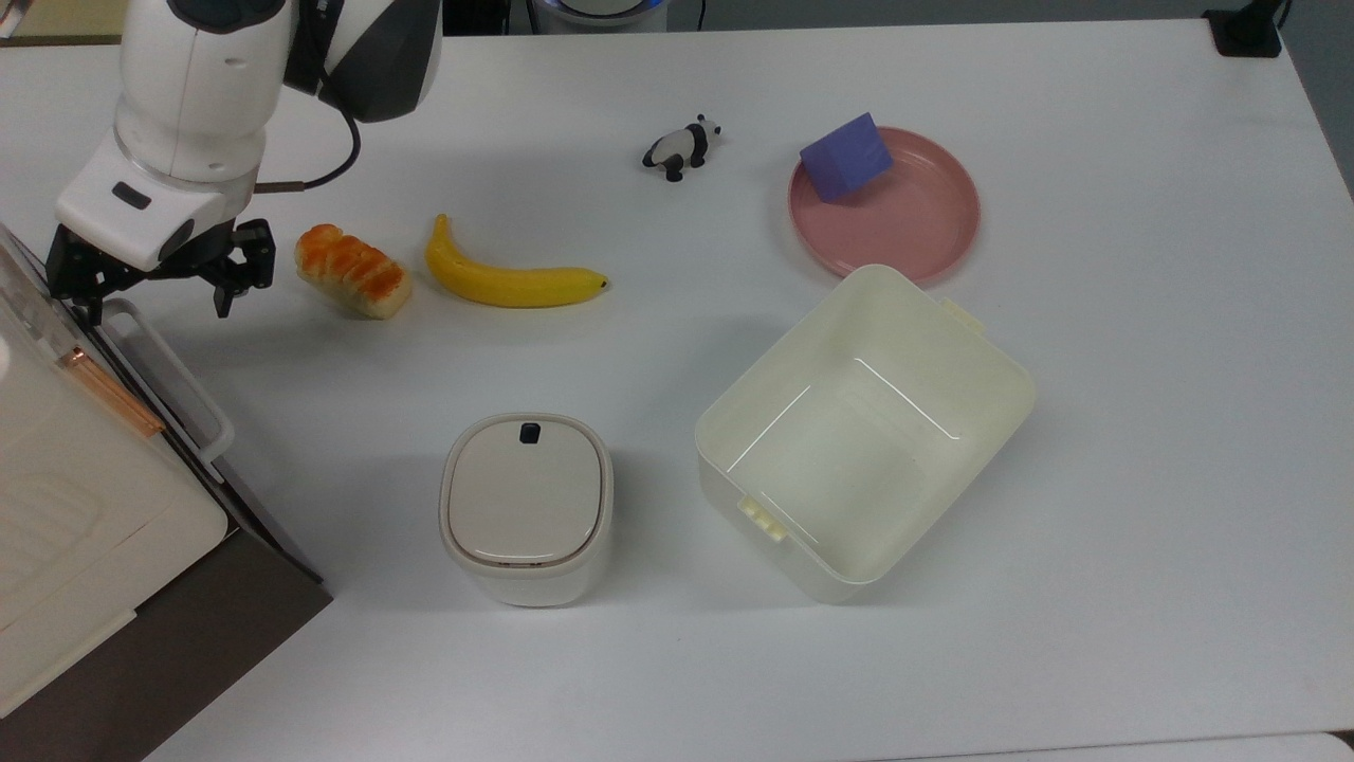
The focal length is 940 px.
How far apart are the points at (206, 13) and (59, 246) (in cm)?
26.4
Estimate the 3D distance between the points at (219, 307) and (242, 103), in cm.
28.6
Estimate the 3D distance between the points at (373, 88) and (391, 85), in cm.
1.2
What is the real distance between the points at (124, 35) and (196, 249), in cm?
16.8
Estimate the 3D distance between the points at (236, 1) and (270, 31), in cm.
2.2
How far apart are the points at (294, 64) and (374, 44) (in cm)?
5.4
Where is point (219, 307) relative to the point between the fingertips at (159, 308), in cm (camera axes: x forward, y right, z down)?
1.9, 4.0, -0.2
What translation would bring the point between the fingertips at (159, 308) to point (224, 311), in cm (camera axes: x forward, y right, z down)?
2.0, 4.4, 0.1
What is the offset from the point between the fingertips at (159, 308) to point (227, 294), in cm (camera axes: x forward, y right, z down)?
0.0, 5.6, -1.1
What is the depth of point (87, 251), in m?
0.664
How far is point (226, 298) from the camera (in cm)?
76.8
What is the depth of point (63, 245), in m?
0.649
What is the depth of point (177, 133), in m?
0.555
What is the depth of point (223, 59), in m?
0.516
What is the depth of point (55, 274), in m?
0.669
